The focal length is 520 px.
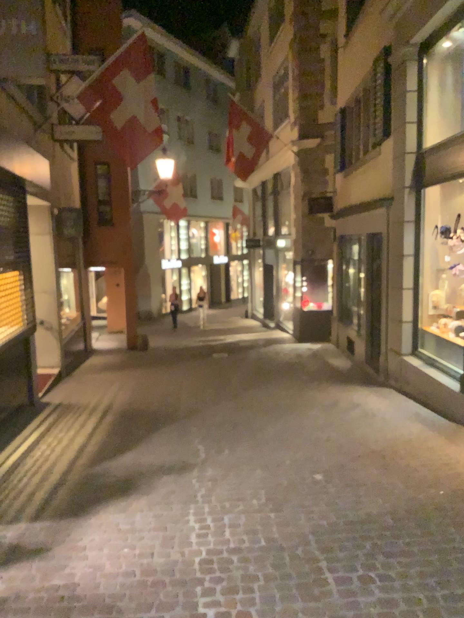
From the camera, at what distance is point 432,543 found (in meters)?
3.13

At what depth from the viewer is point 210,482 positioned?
4.15 meters

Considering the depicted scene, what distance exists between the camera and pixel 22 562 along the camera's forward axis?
3006mm

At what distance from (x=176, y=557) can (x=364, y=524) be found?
125cm

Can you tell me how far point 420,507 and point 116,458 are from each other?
2.60m

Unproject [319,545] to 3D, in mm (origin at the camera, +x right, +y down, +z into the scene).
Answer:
(533, 1474, 3145)

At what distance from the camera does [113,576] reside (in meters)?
2.84

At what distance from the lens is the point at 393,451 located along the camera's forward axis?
4.72 metres

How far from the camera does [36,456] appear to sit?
15.7 ft

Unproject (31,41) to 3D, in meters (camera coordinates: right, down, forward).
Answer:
(-1.57, -2.05, 4.08)

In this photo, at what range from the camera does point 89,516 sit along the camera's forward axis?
3580 millimetres

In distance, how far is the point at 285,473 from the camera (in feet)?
14.1

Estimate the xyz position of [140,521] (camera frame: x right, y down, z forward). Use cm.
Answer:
(-61, 147, 349)

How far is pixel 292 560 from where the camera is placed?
3.00m
